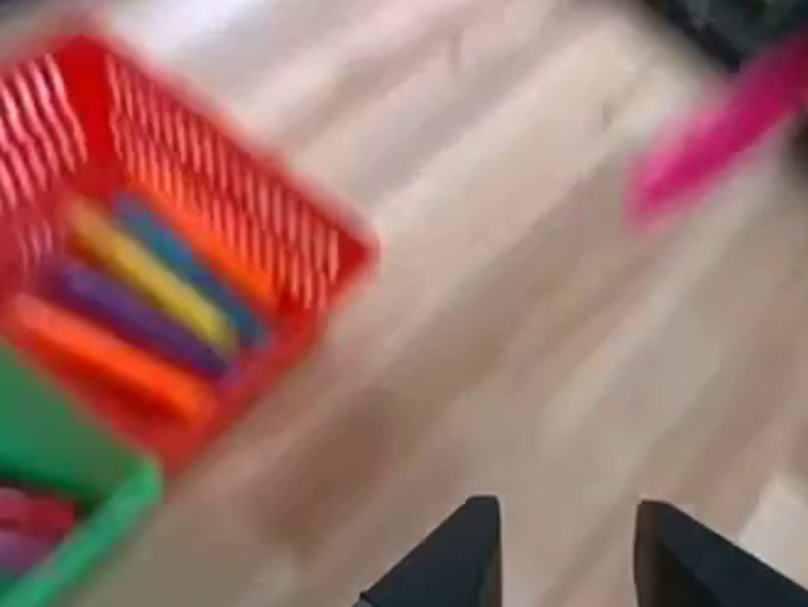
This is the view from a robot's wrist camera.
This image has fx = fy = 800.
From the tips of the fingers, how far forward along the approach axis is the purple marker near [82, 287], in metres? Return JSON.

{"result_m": 0.205}

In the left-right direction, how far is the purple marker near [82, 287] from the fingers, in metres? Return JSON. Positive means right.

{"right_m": -0.177}

